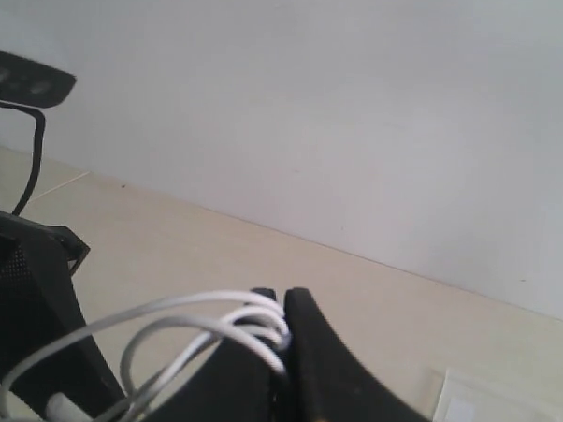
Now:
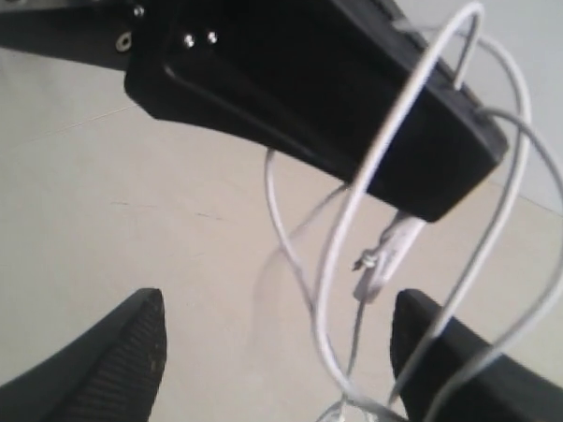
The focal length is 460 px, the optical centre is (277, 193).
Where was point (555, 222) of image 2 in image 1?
[377, 269]
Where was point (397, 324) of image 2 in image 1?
on the gripper
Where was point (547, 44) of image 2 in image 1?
[330, 128]
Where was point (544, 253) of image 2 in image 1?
[372, 299]
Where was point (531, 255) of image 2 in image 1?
[362, 304]
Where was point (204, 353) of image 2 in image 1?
out of view
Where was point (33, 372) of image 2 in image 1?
on the gripper
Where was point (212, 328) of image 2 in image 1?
out of view
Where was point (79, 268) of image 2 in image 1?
out of view
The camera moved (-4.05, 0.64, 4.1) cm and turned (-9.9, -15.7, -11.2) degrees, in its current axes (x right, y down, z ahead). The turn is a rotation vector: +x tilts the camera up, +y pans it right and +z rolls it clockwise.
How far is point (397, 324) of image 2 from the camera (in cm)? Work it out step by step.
Match in image 1: it moves with the camera, so can't triangulate
Estimated depth ≈ 11.4 cm
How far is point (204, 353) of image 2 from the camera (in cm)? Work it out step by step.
Match in image 1: out of view, so can't triangulate
Estimated depth ≈ 47.0 cm
